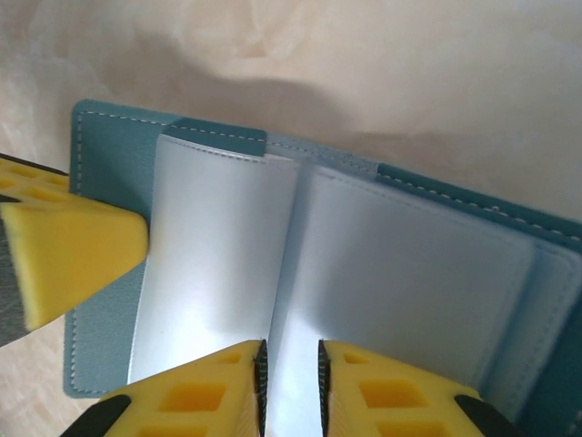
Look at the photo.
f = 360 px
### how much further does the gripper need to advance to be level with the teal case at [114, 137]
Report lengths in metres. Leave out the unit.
0.039

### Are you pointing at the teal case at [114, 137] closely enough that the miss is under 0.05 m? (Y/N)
N

